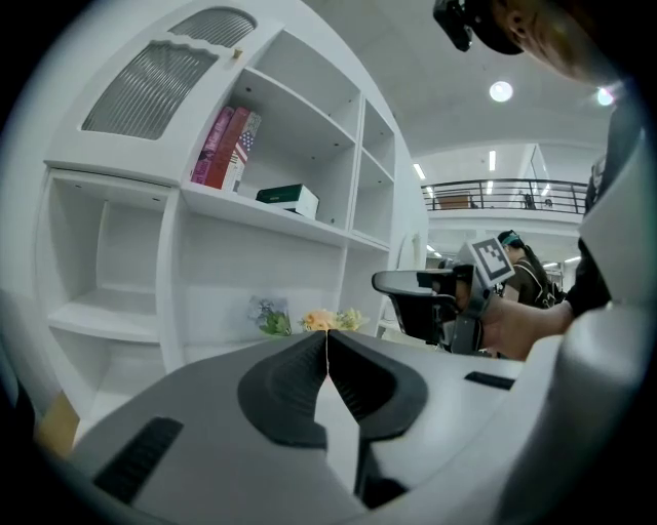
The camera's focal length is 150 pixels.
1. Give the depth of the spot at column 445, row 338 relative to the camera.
15.0 centimeters
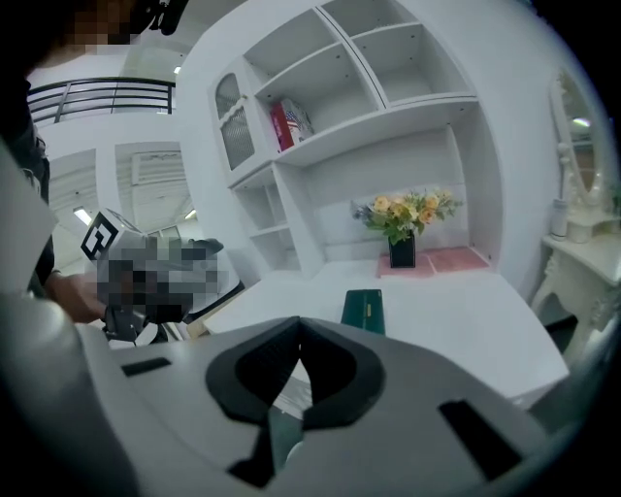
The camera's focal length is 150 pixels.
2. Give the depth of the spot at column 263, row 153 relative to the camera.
48.7 centimeters
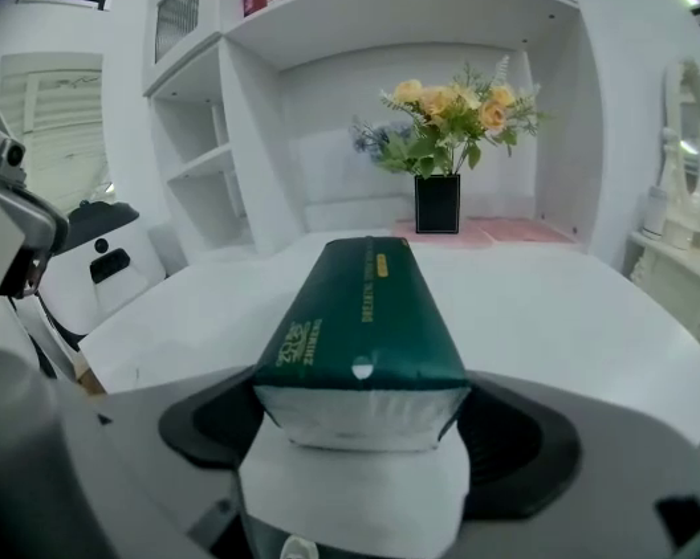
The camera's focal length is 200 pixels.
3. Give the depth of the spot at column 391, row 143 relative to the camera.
36.6 centimeters
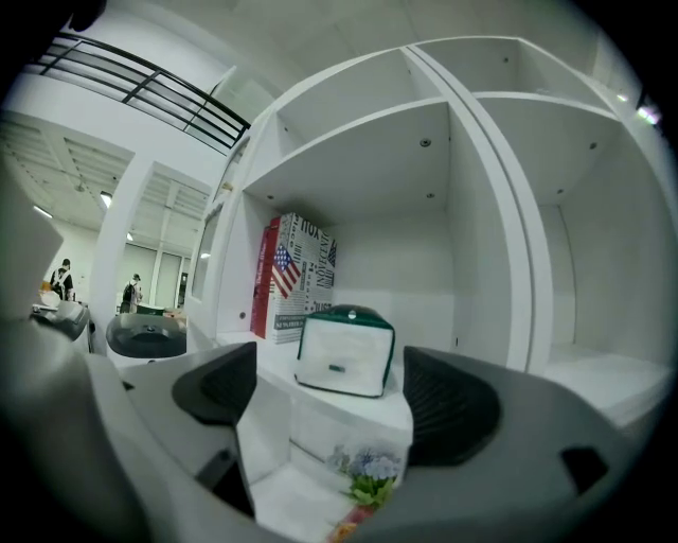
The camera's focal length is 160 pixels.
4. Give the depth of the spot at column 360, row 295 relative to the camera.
37.4 centimeters
